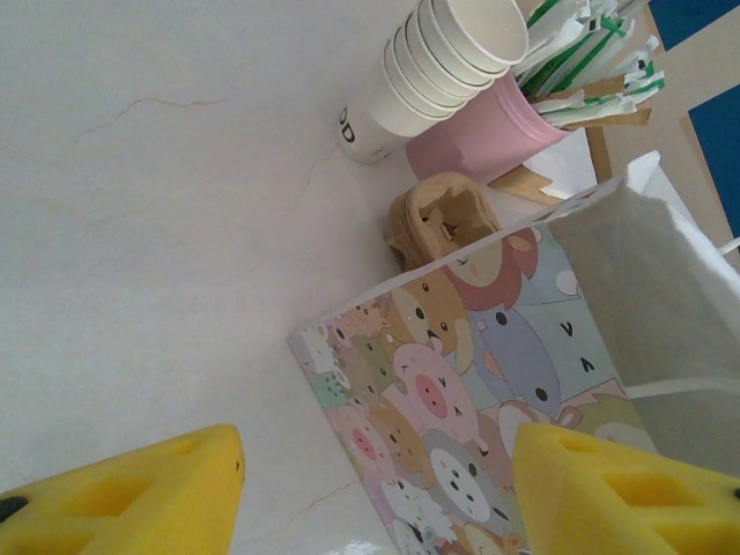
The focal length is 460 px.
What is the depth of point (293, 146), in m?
0.443
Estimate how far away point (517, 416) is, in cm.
21.1
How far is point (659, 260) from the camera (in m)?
0.148
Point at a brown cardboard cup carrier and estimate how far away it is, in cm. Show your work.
Location: (445, 220)
Edges: (386, 242), (484, 193)
Size in the image = sqrt((484 - 386)^2 + (242 - 193)^2) = 110 px
Actual size ≈ 10.8 cm
Depth = focal length * actual size / size in the image = 460 * 10.8 / 110 = 45.2 cm
